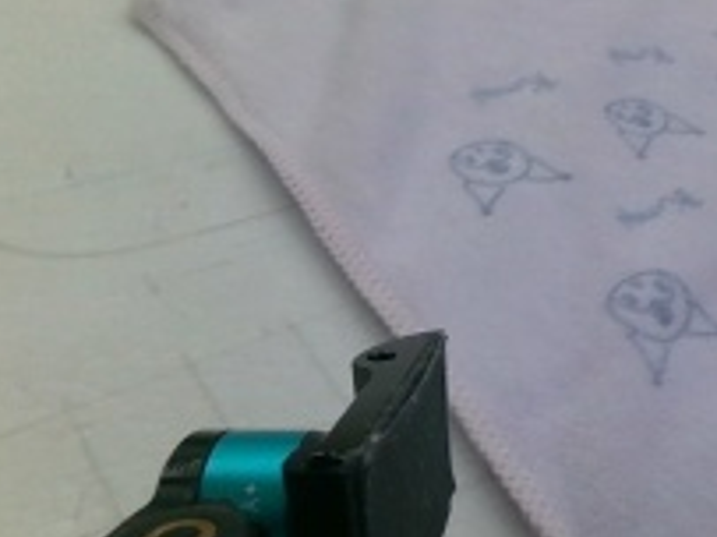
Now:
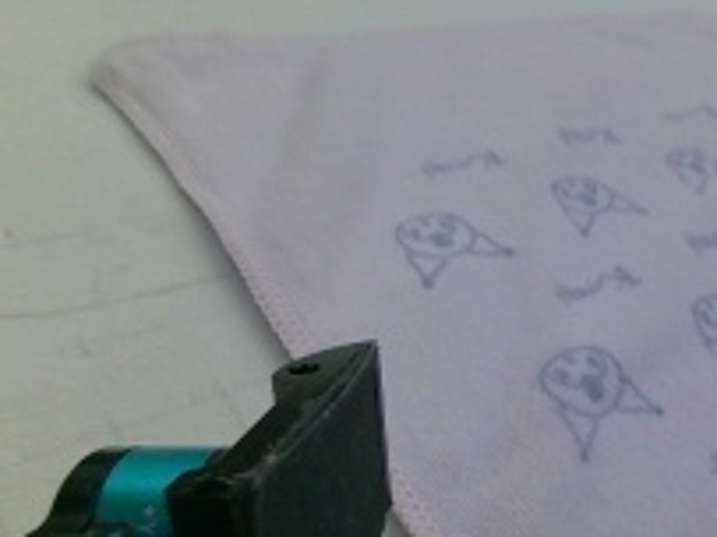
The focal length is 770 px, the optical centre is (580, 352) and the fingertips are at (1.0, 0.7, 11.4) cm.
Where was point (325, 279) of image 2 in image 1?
[384, 209]
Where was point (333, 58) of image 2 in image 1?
out of view
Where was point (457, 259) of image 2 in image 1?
[514, 186]
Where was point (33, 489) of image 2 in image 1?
[118, 423]
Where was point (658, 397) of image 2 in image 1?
out of view
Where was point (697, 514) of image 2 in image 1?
out of view
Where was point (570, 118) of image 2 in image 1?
[619, 37]
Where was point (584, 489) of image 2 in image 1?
[659, 414]
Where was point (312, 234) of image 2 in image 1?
[367, 165]
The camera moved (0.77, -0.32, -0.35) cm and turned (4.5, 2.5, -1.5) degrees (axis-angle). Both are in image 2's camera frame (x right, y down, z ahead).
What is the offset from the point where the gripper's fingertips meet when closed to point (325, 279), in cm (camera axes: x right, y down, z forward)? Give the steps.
In image 1: (384, 209)
Lens distortion: small
With the camera's turn undone = (384, 209) rotated by (-4.5, -2.5, 1.5) degrees = (353, 264)
Disparity in x = 353 - 325 = 28 px
Pixels from centre = 353 - 580 = -227 px
Depth = (focal length * move right - pixels from centre * move ahead) / disparity = (770 * 0.77 - (-227) * (-0.35)) / 28 = (592.9 - 79.45) / 28 = 513.45 / 28 = 18.3 cm
Right of the camera = (x - centre x) * depth / focal length = (325 - 580) * 18.3 / 770 = -6.1 cm
Down from the camera = (y - centre y) * depth / focal length = (279 - 352) * 18.3 / 770 = -1.7 cm
Offset = (right, down, depth) - fingertips = (-6.1, -1.7, 18.3) - (1.0, 0.7, 11.4) = (-7.1, -2.4, 6.9) cm
Would closing now pinch that exact spot? no
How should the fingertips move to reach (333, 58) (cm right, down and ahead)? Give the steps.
In image 1: out of view, so can't triangulate
Depth by eye: about 25.7 cm
Right of the camera = (x - centre x) * depth / focal length = (333 - 580) * 25.7 / 770 = -8.2 cm
Down from the camera = (y - centre y) * depth / focal length = (58 - 352) * 25.7 / 770 = -9.8 cm
Offset = (right, down, depth) - fingertips = (-8.2, -9.8, 25.7) - (1.0, 0.7, 11.4) = (-9.2, -10.5, 14.3) cm
Would closing now pinch that exact spot? no
